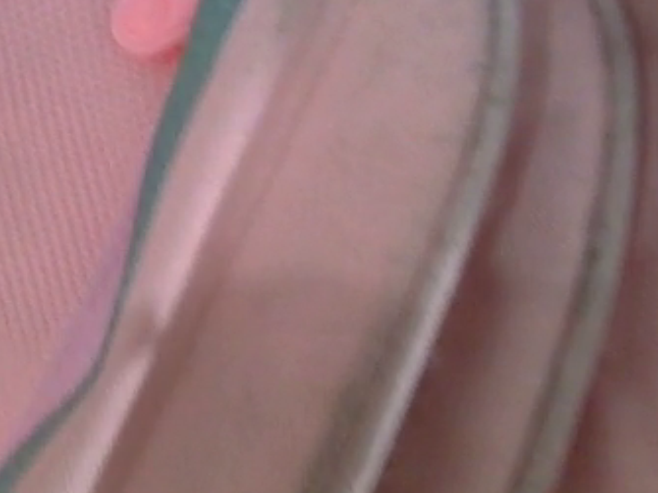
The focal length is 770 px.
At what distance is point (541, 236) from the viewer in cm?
11.6

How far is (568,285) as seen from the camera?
11.5 cm

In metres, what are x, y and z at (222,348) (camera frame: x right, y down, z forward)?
(-0.015, 0.015, 0.110)

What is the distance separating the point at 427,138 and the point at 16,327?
7.2 cm

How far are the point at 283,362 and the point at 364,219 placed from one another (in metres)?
0.023

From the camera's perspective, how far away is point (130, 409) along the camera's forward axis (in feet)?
0.349

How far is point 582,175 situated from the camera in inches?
4.66

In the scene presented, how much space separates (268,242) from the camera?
4.42 inches

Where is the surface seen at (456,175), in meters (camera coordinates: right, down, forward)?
(0.017, -0.010, 0.111)

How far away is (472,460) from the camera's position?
0.112 m

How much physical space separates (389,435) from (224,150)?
0.046 metres

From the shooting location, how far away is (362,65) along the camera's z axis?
116mm

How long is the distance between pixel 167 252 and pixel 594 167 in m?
0.063

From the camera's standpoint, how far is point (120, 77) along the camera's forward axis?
0.129m

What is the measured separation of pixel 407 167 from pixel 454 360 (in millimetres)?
29

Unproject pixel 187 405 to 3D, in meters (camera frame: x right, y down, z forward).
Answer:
(-0.020, 0.023, 0.109)

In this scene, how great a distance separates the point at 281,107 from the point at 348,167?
0.044 feet

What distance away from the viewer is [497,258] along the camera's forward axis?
0.116 metres
